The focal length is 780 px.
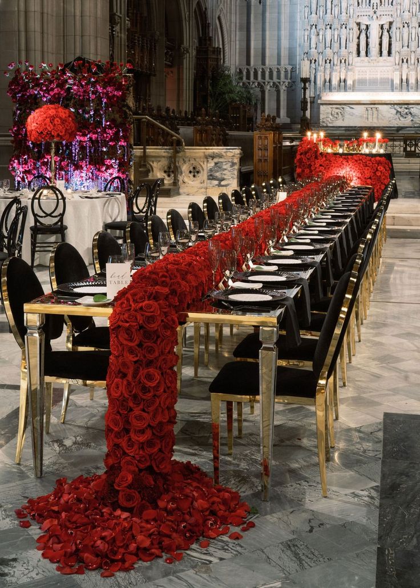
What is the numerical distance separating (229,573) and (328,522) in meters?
0.55

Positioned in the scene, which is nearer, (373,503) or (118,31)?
(373,503)

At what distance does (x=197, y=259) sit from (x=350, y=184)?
979cm

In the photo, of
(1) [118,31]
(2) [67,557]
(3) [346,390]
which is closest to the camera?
(2) [67,557]

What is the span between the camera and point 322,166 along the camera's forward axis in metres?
13.9

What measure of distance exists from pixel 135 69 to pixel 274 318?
1662 cm

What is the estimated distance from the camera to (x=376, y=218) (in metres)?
5.63

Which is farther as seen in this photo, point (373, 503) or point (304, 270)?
point (304, 270)

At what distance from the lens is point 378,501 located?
10.7 ft

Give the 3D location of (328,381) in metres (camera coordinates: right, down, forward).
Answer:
(0.55, 0.40, 3.62)

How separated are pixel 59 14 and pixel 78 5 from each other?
37 centimetres

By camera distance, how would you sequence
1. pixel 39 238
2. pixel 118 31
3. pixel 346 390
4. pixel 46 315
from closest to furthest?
pixel 46 315 → pixel 346 390 → pixel 39 238 → pixel 118 31

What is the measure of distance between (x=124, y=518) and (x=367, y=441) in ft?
5.03

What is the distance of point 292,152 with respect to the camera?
19781 mm

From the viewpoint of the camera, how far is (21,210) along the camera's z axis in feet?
24.1

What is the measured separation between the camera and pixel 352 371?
5.16m

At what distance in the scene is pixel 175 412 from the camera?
3.07 m

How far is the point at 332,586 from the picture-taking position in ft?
8.54

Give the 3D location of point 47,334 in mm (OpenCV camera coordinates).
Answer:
(-805, 202, 3850)

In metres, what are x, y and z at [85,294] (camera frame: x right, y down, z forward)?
(-0.55, 0.00, 3.48)

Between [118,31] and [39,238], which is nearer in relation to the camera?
[39,238]

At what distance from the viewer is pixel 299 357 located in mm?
3824

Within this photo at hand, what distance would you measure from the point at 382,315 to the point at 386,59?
70.3 feet
